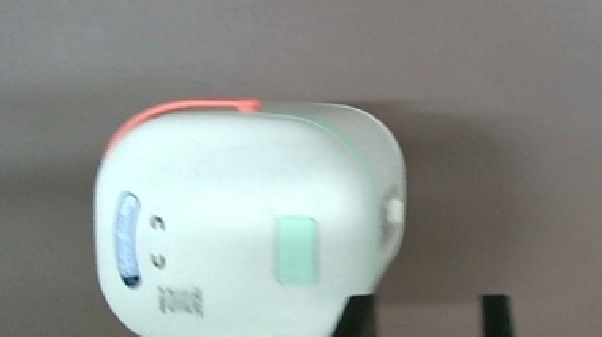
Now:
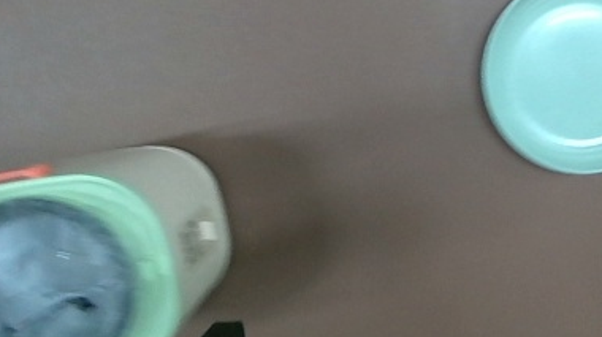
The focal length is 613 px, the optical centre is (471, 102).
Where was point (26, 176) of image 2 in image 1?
[238, 108]
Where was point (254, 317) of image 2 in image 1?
[403, 316]
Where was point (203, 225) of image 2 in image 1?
[394, 204]
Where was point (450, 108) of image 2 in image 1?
out of view
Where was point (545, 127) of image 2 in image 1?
out of view
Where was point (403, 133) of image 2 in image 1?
out of view
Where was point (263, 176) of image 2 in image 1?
[450, 163]
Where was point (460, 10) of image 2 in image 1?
out of view
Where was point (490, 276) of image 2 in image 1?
out of view
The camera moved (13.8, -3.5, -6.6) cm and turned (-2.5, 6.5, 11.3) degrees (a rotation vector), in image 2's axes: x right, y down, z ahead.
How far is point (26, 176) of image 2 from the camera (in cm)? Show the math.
Same point in image 1: (238, 108)
Lens distortion: too large to triangulate
Estimated depth ~ 46.0 cm
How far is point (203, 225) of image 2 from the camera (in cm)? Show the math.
Same point in image 1: (394, 204)
Lens distortion: small
Without the rotation = (394, 204) rotated by (2.5, -6.5, -11.3) degrees = (343, 199)
Disparity in x = 343 - 203 = 140 px
Pixels from centre = 343 - 471 = -128 px
Depth = (focal length * move right - pixels from centre * move ahead) / disparity = (613 * 13.8 - (-128) * (-6.6)) / 140 = (8459.4 - 844.8) / 140 = 7614.6 / 140 = 54.4 cm
